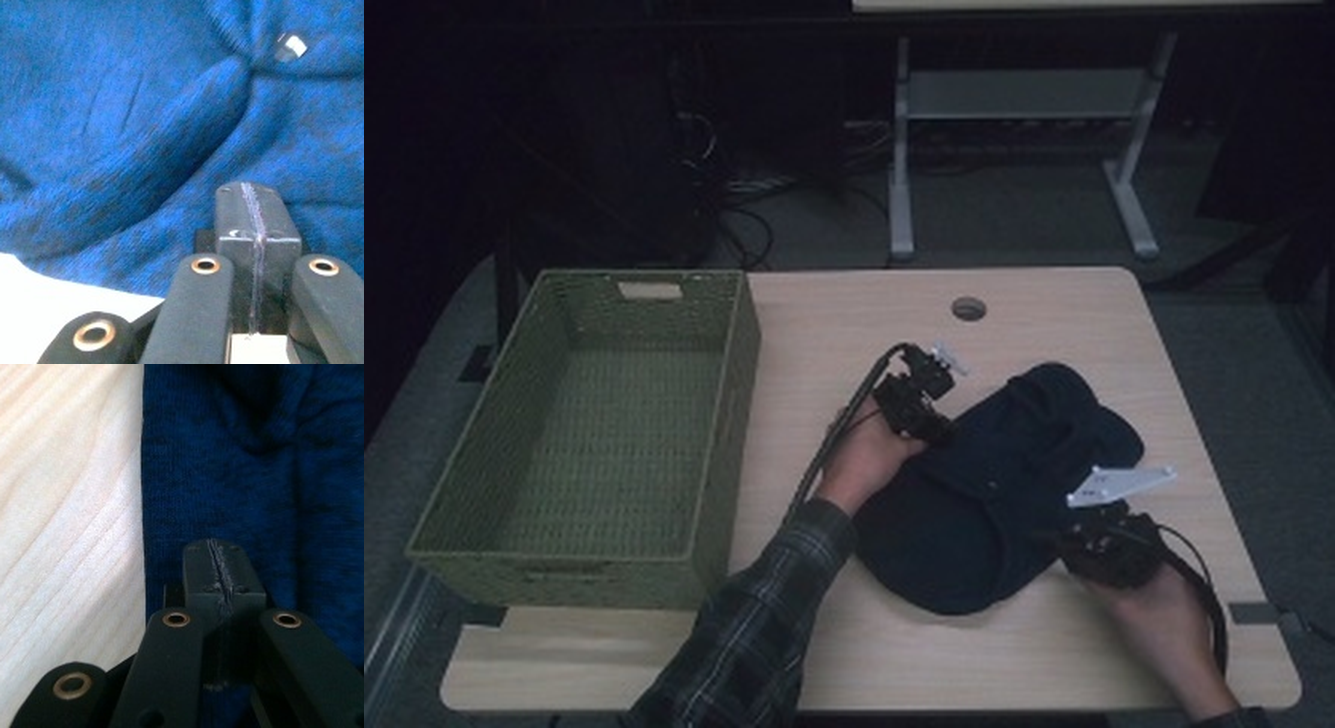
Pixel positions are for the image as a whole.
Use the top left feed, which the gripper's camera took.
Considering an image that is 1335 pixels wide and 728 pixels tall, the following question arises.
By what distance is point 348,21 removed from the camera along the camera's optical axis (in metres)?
0.135

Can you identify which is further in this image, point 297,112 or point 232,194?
point 297,112

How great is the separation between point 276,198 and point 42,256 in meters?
0.088

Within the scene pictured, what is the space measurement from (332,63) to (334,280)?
0.332 feet

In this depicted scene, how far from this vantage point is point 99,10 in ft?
0.560

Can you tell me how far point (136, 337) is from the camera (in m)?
0.061

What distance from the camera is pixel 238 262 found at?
7.5 cm

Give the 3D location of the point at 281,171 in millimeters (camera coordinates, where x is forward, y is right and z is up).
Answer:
(111, 33, 3)

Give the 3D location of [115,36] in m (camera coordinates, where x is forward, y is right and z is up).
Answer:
(0.161, -0.030, 0.067)

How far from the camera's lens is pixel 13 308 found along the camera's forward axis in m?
0.125

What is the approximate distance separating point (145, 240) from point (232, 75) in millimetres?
71

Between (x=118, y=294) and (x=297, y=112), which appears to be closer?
(x=118, y=294)

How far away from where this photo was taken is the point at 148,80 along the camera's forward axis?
0.491ft

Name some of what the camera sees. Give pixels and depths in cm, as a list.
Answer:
- blue fabric (110, 112): 14.7 cm
- small button (288, 47): 13.7 cm

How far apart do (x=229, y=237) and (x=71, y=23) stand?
0.144 m

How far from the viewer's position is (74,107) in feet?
0.496

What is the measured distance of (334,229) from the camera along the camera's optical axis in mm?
100

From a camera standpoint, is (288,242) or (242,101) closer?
(288,242)
